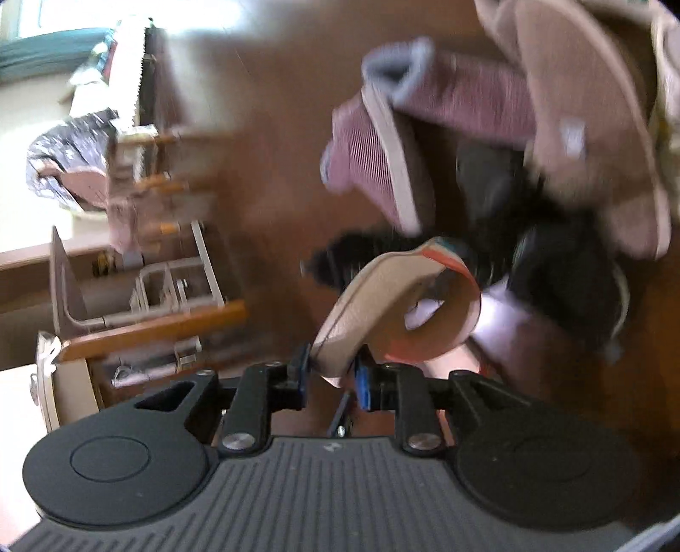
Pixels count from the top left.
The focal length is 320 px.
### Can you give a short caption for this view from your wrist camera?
Gripper lifting a sandal above scattered footwear

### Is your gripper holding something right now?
Yes, the gripper is holding a slipper-like item by its edge.

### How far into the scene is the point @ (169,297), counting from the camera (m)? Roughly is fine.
1.01

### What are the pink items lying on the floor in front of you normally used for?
Wearing on the feet

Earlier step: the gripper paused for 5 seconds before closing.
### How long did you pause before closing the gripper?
I paused for 5 seconds before closing the gripper.

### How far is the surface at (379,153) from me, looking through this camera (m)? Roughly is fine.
0.41

